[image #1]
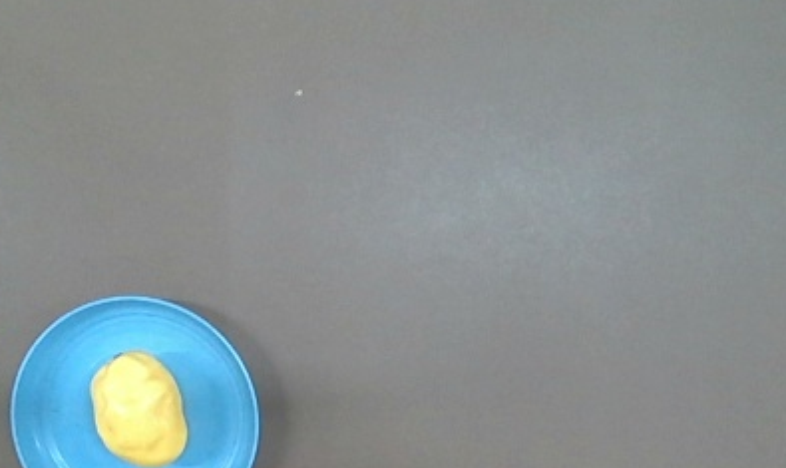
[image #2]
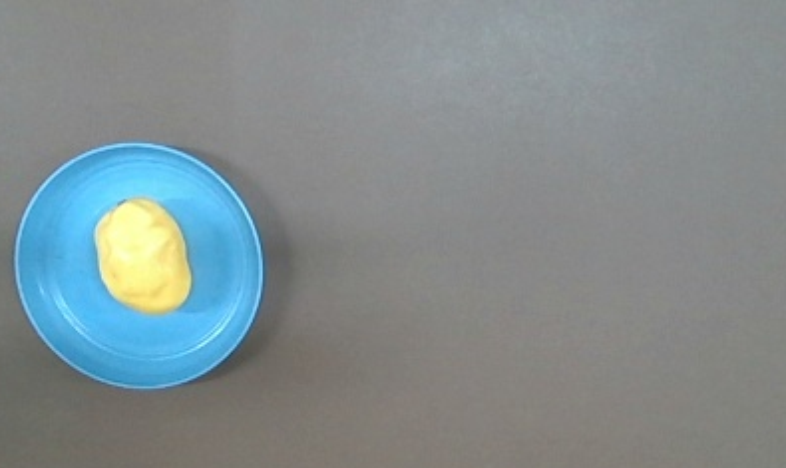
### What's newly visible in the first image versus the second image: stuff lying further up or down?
up

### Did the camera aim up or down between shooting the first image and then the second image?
down

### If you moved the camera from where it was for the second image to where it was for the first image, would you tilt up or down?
up

